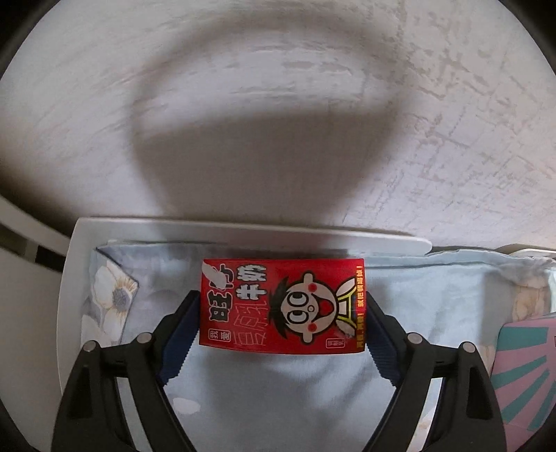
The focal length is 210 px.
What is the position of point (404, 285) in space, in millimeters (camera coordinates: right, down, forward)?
(99, 40, 142)

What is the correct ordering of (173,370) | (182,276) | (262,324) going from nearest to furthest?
(173,370)
(262,324)
(182,276)

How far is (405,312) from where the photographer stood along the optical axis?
0.443 feet

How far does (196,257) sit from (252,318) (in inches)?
2.51

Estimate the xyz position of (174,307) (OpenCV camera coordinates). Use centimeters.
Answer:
(-6.9, 4.9, 12.5)

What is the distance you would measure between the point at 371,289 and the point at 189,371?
0.13 metres

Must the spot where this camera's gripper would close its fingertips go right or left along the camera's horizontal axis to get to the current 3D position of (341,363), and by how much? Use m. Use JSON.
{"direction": "right", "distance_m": 0.040}

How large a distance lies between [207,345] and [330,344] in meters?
0.06

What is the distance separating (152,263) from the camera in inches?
5.25

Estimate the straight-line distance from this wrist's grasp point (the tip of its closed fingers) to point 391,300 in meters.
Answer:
0.08

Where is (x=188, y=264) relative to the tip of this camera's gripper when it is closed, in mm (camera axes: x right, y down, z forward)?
(-61, -16, 6)

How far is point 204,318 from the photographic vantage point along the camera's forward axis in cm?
9.9

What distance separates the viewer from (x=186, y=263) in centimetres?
13.5

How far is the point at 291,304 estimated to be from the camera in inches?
3.81

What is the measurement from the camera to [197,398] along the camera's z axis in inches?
3.98

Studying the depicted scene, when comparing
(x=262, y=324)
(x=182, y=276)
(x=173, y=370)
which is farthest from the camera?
(x=182, y=276)

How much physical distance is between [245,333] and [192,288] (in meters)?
0.06

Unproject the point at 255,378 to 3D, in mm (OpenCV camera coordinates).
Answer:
(-13, 90, 110)

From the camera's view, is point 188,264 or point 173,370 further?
point 188,264

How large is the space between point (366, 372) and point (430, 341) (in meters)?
0.07

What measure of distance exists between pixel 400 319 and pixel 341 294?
81 millimetres

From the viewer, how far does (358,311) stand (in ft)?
0.30

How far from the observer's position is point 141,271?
13.2 cm

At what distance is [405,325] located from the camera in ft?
0.43

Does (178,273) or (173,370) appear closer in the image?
(173,370)
